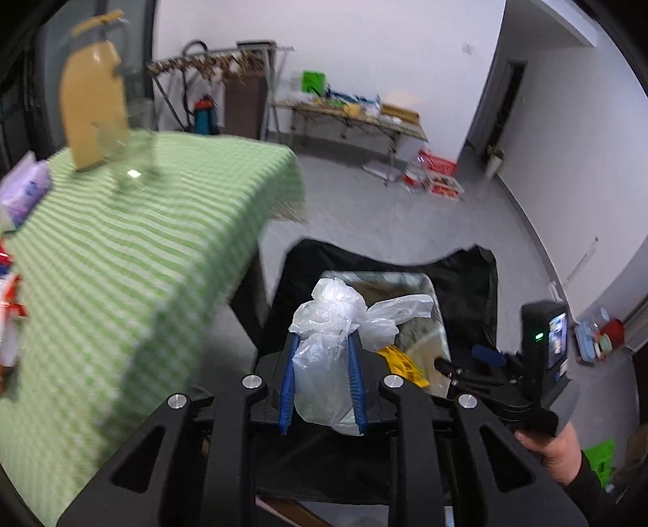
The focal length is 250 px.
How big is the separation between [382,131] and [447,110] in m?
0.626

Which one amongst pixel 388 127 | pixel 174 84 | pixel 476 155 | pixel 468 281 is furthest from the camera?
pixel 476 155

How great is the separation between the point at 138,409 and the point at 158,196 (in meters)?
0.217

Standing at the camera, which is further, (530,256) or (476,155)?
(476,155)

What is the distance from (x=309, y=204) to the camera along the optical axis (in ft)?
4.928

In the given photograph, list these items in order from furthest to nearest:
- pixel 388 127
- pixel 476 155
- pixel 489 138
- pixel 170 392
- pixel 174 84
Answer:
pixel 476 155
pixel 489 138
pixel 174 84
pixel 388 127
pixel 170 392

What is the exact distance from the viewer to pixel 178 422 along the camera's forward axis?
2.06 inches

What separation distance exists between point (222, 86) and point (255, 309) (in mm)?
2444

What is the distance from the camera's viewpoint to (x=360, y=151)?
216.0 cm

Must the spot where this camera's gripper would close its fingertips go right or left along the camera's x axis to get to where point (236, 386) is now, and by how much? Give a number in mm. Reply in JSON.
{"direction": "left", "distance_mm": 27}

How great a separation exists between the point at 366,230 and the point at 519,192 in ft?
7.342

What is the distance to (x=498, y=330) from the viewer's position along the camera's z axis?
1.053 metres

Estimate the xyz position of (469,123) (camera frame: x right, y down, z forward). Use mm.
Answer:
(1274, -1295, 1582)

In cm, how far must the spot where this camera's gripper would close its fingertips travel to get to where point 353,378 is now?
4.6

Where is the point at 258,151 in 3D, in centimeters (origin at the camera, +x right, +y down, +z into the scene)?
(-9.0, -17.5, 31.9)

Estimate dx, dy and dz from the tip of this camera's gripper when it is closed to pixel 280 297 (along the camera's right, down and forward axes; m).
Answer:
(-0.091, 0.021, 0.424)

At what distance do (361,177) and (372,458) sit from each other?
184.9cm

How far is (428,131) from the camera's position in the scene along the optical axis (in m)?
1.775

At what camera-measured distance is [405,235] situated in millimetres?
1447

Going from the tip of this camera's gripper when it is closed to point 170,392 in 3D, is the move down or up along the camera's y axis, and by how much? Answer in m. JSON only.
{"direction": "down", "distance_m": 0.060}

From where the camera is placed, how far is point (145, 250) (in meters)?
0.175

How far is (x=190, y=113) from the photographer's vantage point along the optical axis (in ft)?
6.557

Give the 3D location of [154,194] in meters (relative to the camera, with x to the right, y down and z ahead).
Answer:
(-0.191, -0.089, 0.228)

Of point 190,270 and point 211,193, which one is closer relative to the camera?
point 190,270

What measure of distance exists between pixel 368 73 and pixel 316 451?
2.320 metres

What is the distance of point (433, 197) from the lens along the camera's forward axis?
1.833m
